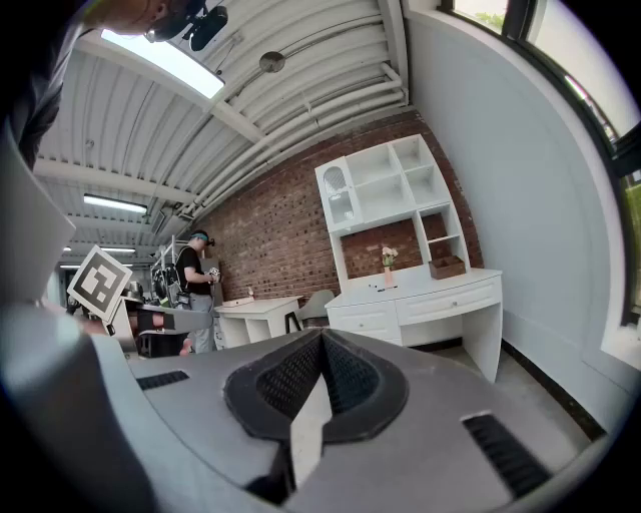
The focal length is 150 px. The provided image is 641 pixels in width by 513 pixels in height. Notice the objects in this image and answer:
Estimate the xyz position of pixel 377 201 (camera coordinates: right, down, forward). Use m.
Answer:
(0.516, -0.500, 1.332)

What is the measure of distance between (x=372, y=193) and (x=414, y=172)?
16.34 inches

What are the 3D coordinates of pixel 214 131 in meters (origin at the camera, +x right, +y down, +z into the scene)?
(-1.422, -1.636, 1.414)

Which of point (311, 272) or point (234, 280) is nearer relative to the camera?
point (311, 272)

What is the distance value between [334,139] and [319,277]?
170.1 centimetres

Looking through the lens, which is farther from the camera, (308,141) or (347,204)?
(308,141)

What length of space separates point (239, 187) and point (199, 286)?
1698 mm

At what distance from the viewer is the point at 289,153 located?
181.6 cm

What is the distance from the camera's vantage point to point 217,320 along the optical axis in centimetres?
151.2

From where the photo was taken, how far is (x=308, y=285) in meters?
1.678

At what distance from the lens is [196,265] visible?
132.2 cm

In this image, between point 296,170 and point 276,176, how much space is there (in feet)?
1.070

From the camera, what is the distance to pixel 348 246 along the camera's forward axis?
4.958ft

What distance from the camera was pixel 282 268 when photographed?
182.3cm

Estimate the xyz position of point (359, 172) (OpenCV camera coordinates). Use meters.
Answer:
(0.373, -0.833, 1.399)

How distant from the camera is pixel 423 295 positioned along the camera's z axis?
672 mm

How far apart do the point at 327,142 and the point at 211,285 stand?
7.199 ft

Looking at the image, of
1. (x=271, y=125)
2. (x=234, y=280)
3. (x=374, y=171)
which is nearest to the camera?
(x=374, y=171)

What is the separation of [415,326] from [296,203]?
5.986ft

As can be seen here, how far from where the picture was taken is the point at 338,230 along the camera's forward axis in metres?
1.233

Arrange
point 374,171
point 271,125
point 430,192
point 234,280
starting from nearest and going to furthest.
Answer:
point 430,192
point 374,171
point 271,125
point 234,280

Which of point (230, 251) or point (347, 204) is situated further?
point (230, 251)

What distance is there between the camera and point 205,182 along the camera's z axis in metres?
2.251
